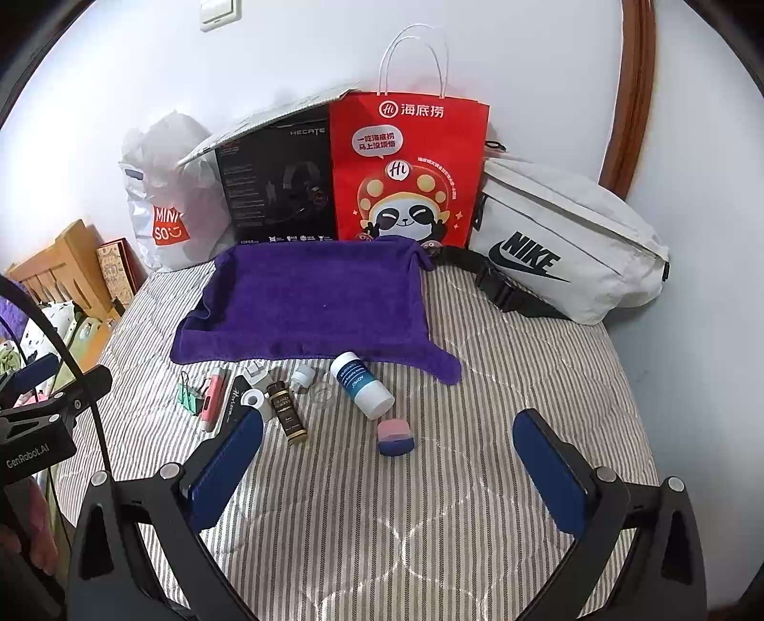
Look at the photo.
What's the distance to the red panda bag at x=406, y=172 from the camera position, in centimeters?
40 cm.

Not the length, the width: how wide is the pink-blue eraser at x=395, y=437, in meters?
0.04 m.

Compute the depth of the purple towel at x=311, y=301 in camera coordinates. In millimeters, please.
423 mm.

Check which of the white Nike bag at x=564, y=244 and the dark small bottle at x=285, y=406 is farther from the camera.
The white Nike bag.

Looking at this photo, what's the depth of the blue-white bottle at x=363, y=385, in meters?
0.30 m.

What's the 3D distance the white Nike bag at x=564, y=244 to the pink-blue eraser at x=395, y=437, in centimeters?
35 cm.

